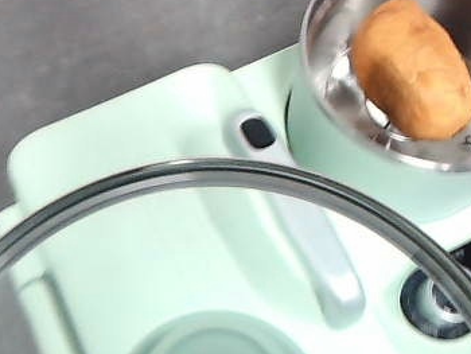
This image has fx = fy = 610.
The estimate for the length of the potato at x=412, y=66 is 9.0 centimeters.
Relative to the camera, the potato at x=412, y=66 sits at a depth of 35.9 centimeters.
